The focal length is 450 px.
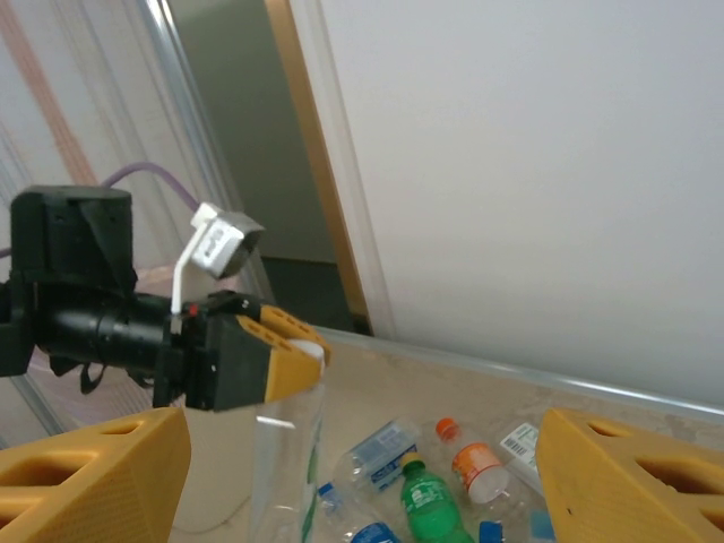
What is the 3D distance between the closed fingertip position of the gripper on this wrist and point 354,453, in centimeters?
56.0

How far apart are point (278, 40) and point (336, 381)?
0.638m

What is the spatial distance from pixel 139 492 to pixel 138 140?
0.874 m

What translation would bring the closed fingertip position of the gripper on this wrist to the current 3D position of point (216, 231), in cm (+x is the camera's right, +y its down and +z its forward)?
(-9.4, -5.8, 19.8)

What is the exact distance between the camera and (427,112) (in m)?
0.707

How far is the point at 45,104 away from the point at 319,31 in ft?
1.488

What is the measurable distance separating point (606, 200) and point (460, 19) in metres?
0.323

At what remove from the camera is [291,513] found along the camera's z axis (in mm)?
312

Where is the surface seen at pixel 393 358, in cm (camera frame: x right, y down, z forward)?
(6.6, 17.3, 86.6)

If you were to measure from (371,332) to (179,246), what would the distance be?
0.461 metres

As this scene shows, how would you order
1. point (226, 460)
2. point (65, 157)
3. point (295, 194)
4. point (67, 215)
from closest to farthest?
point (67, 215) → point (226, 460) → point (65, 157) → point (295, 194)

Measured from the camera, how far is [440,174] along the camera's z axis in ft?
2.451

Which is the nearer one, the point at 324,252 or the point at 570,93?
the point at 570,93

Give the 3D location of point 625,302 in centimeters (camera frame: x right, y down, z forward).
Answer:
(40.3, 5.1, 67.0)

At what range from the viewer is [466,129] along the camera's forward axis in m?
0.682

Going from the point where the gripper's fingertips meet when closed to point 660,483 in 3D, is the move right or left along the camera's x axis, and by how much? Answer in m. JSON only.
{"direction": "right", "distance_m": 0.042}

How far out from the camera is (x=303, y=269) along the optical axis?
3359 mm

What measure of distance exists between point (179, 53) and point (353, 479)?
81.0 cm

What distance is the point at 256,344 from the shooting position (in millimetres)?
275

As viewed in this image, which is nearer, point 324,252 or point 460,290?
point 460,290

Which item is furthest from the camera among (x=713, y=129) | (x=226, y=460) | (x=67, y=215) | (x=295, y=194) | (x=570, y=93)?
(x=295, y=194)

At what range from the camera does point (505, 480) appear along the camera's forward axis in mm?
541

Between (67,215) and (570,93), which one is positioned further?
(570,93)

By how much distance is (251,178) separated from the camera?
10.637 feet

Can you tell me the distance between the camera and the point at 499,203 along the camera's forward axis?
27.95 inches

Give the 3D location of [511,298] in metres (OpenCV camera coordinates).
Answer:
(0.268, 0.051, 0.781)

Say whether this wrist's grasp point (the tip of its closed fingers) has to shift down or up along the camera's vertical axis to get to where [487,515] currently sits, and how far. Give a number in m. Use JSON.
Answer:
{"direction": "down", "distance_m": 0.263}
